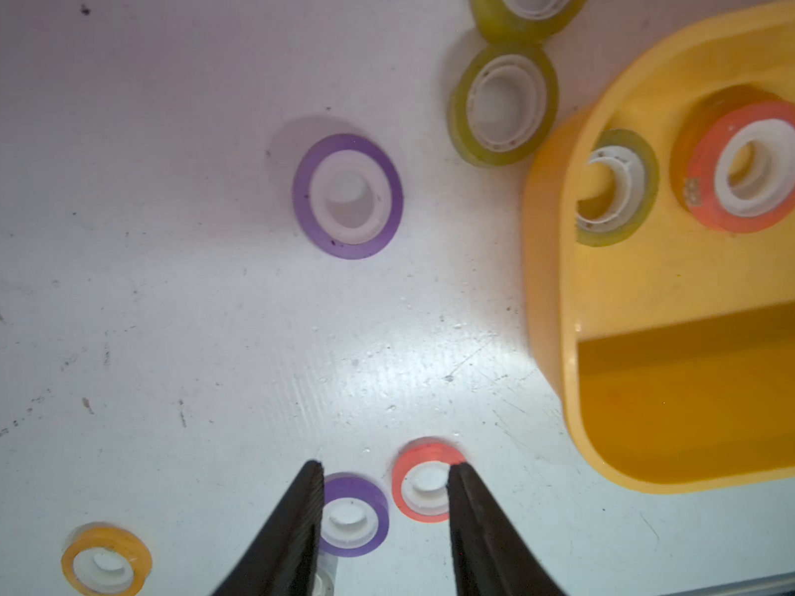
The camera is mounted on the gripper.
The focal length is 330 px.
Query: Please say whether the purple roll seen at 345,154 lies to the right of the robot's hand. Write 1 for yes and 0 for no.
Result: 0
Query: How far does the hand need to go straight ahead to be even with the purple roll seen at 345,154 (inches)?
Result: 4.5 inches
Query: Compute the up-down displacement of the purple roll seen at 345,154 from the gripper's pointing axis in the tool frame. (Unit: inches)
Result: up 2.8 inches
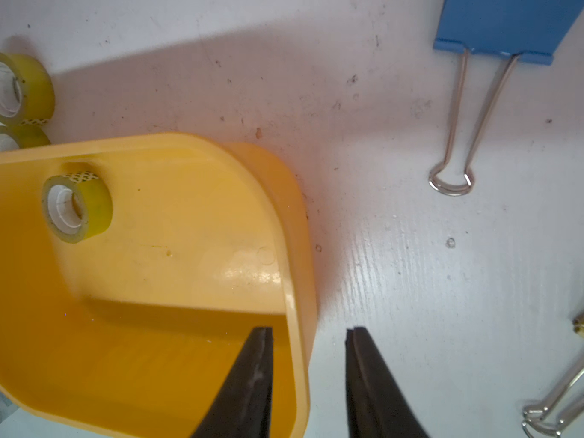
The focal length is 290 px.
Query: Please say whether the blue binder clip seen at 509,12 lies to the right of the robot's hand. Write 1 for yes and 0 for no.
Result: 1
Query: How far does the hand need to go straight ahead to be even with the blue binder clip seen at 509,12 (inches)?
Result: 3.0 inches
Query: Compute the up-down displacement of the blue binder clip seen at 509,12 from the gripper's pointing axis in the tool frame. (Unit: inches)
Result: up 3.7 inches
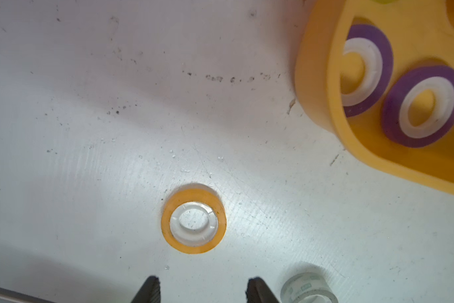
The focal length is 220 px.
Query: Please say whether the slim purple roll seen at 409,80 lies to the right of the robot's hand. Write 1 for yes and 0 for no.
Result: 1
Query: How far does the hand need to go straight ahead to be even with the slim purple roll seen at 409,80 (inches)?
Result: 3.9 inches
Query: Compute the up-down displacement of the slim purple roll seen at 409,80 from the gripper's pointing axis in the tool frame. (Unit: inches)
Result: up 2.7 inches
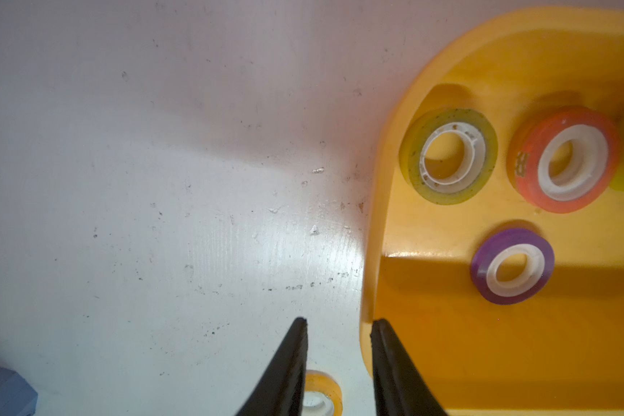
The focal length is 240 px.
Query: Please say whether the purple tape roll seen at 517,240 lies to the right of the robot's hand. Write 1 for yes and 0 for no.
Result: 1
Query: How far does the hand need to go straight ahead to be even with the purple tape roll seen at 517,240 (inches)?
Result: 2.6 inches
